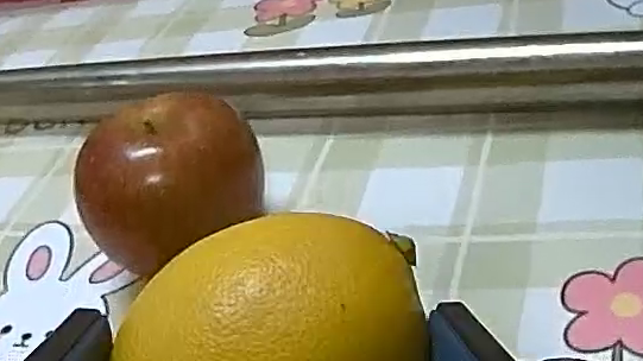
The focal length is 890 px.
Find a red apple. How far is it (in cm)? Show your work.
Pixel: (174, 169)
Endpoints: (81, 220), (248, 129)
Apparent span = √((248 - 81)² + (220 - 129)²) = 190 px
Actual span ≈ 6.6 cm
Distance from the camera = focal length · actual span / apparent span = 890 · 6.6 / 190 = 30.9 cm
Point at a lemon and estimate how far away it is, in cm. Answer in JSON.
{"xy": [272, 356], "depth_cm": 11.8}
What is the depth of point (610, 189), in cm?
28.6
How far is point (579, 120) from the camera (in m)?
0.321
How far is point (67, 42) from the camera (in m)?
0.532
